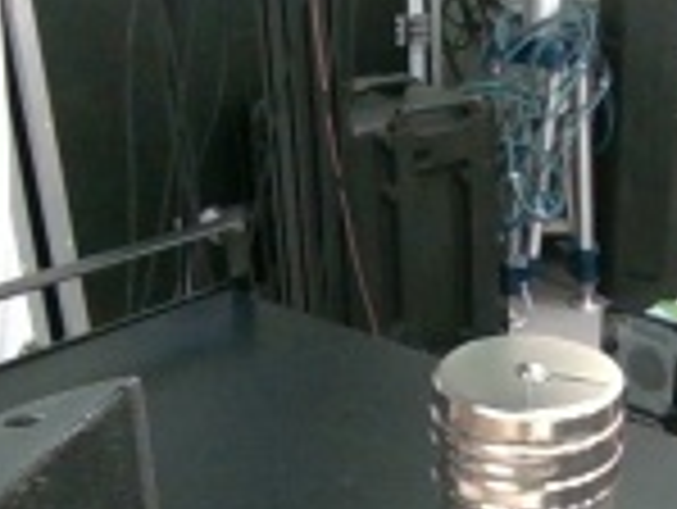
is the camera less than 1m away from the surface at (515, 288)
No
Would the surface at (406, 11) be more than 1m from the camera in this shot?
Yes
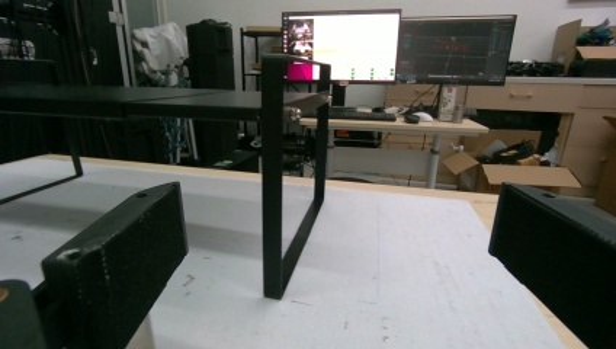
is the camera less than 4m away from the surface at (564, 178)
Yes
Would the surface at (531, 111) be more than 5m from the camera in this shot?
No
